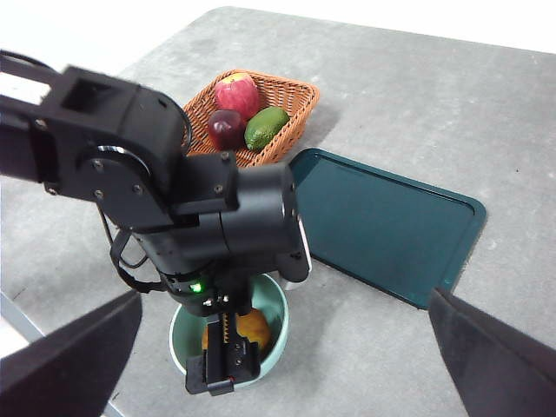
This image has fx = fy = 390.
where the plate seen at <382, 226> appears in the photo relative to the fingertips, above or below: above
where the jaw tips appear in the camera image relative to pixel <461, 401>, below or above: above
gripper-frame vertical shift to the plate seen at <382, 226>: down by 12.5 centimetres
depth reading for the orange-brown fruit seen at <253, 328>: 38.3 centimetres
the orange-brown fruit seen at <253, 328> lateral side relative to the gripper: left
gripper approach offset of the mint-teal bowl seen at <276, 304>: 23.7 centimetres
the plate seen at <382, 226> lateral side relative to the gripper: right
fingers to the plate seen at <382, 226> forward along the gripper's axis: 33.7 centimetres
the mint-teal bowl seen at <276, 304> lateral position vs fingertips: left by 0.9 centimetres
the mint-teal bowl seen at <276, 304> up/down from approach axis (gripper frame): down by 16.8 centimetres
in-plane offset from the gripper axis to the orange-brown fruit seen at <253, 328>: left by 3.2 centimetres, down by 17.7 centimetres
